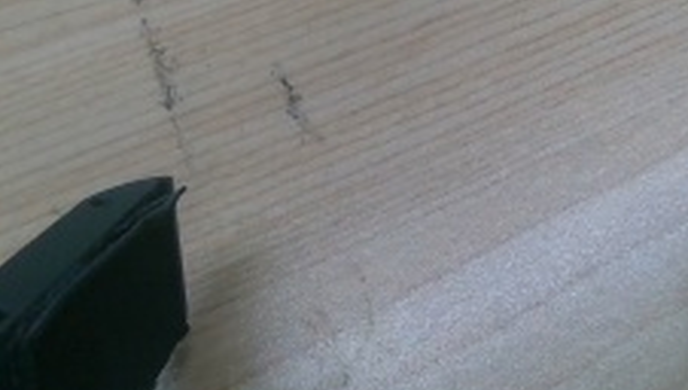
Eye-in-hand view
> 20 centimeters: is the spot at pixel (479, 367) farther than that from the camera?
no
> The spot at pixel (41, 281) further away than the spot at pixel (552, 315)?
no
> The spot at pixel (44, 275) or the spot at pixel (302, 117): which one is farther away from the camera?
the spot at pixel (302, 117)
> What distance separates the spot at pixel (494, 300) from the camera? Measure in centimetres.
around 10.2 centimeters
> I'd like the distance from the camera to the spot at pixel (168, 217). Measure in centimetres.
around 8.6 centimeters
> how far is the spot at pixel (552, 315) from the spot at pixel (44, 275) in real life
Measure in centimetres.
around 7.0 centimeters
